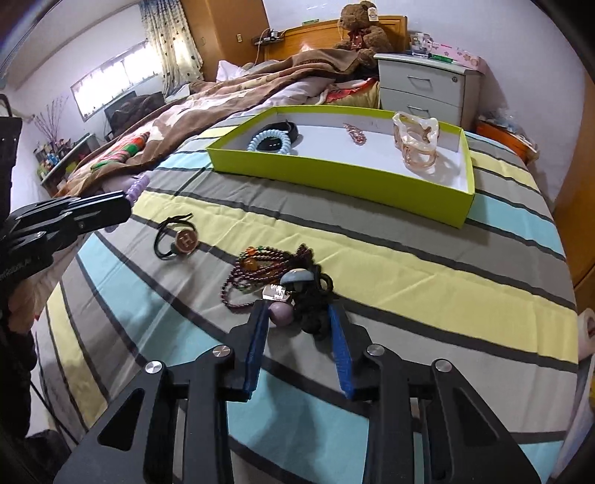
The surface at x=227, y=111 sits 0.679 m from the camera.
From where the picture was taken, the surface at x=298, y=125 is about 0.315 m away.
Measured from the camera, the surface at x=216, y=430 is 0.043 m away.
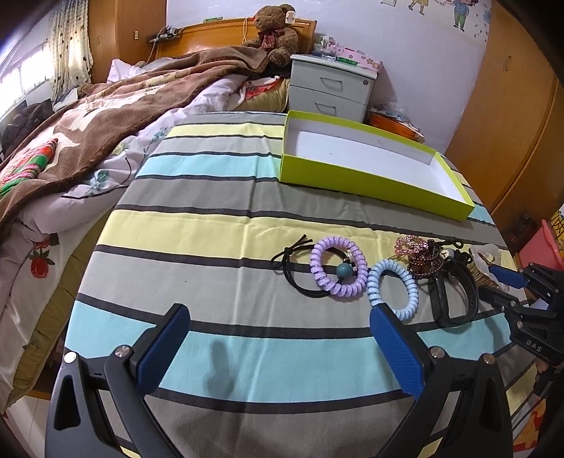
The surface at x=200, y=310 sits 0.138 m from the camera.
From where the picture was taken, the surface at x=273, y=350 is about 0.128 m away.
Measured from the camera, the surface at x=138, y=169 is 0.381 m away.
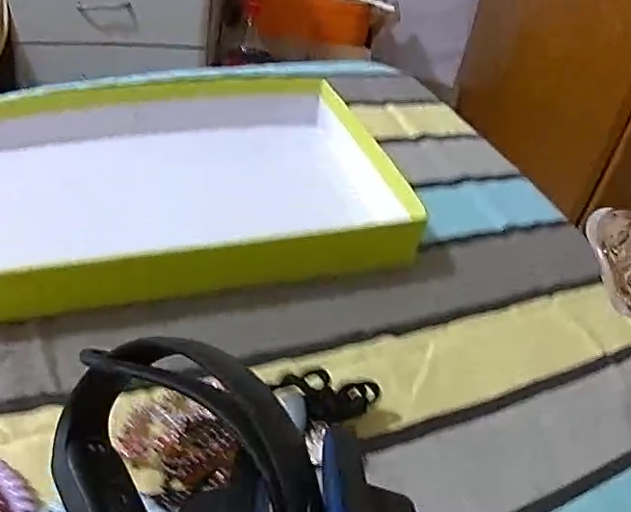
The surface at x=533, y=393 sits 0.257 m from the camera.
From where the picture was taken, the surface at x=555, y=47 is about 0.932 m away.
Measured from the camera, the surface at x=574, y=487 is 0.222 m away.
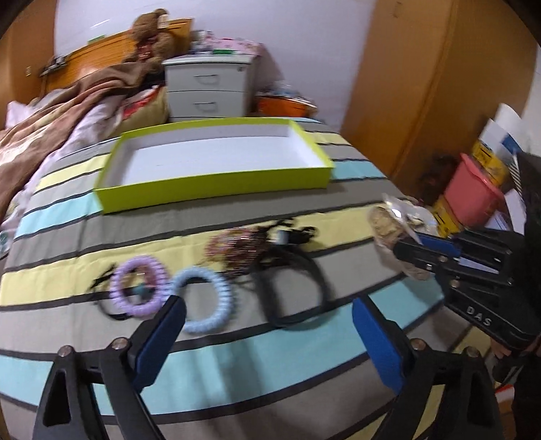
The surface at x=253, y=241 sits 0.186 m from the camera.
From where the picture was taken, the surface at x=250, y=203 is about 0.238 m away.
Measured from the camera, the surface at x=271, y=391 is 0.116 m away.
